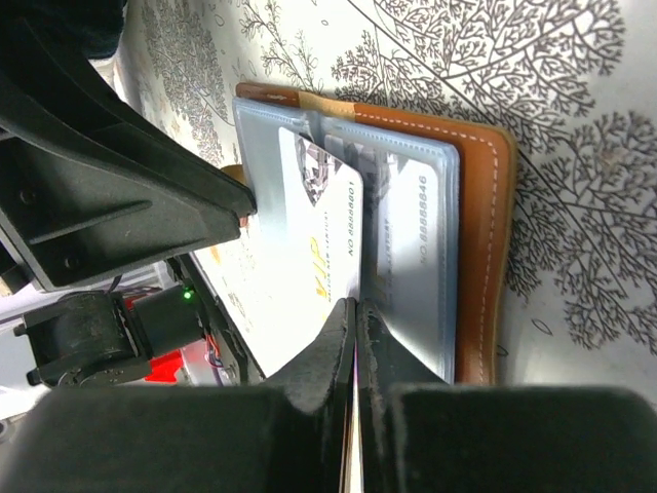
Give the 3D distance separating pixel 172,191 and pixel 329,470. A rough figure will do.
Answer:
~6 inches
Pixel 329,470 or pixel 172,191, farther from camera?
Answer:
pixel 172,191
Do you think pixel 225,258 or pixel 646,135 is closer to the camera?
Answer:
pixel 646,135
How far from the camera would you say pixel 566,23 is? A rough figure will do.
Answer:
~3 inches
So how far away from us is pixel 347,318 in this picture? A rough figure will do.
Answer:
~5 inches
